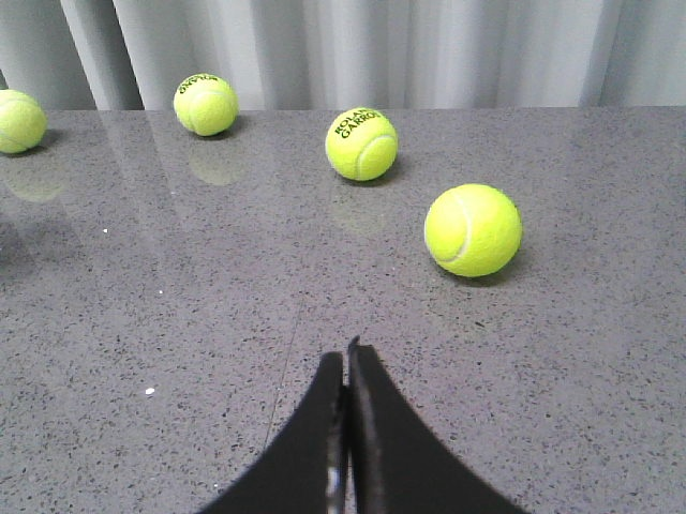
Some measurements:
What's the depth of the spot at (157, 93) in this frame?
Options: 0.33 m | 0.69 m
0.69 m
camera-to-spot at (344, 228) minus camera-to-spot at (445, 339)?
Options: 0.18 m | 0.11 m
0.11 m
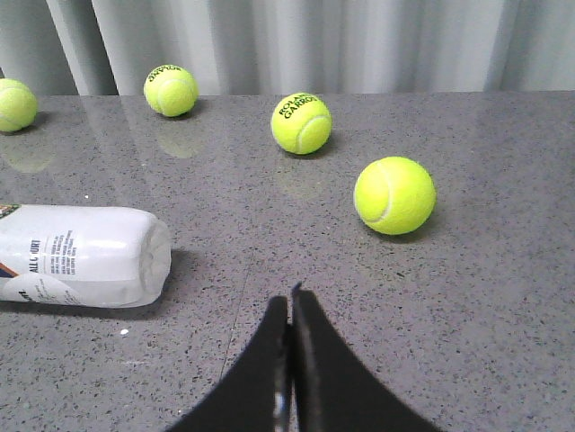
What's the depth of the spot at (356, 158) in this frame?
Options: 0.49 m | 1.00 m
0.49 m
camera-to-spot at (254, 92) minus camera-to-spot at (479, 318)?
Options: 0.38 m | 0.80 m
0.38 m
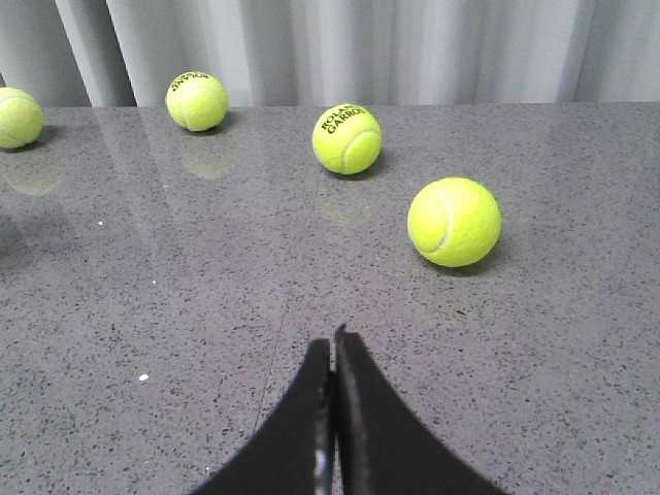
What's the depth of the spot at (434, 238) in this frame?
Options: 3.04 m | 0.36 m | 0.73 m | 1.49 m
0.36 m
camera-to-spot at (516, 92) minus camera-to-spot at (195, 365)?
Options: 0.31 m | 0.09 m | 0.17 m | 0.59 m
0.31 m
